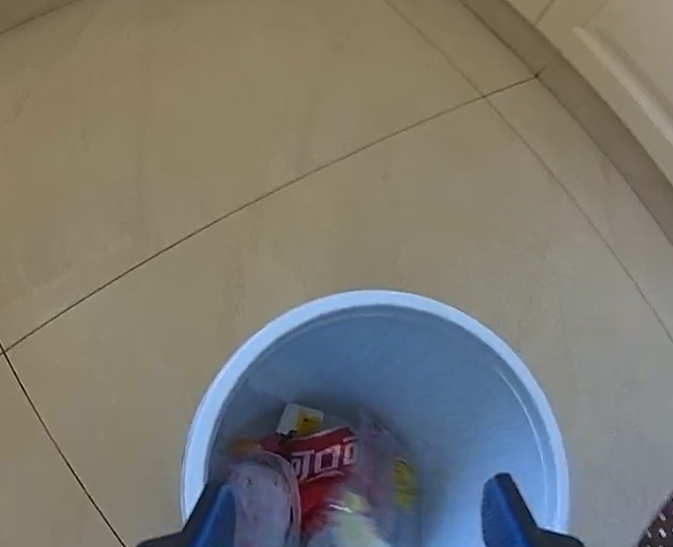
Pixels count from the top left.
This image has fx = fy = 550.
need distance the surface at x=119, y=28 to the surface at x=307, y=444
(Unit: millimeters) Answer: My estimate is 658 mm.
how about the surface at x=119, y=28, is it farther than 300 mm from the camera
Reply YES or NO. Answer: YES.
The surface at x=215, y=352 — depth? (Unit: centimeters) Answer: I'd estimate 56.0 cm.
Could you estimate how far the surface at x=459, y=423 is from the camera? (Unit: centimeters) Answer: That's 41.3 cm.
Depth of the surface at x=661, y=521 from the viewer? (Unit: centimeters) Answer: 29.4 cm from the camera.
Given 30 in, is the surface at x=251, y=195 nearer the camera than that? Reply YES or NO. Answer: YES.
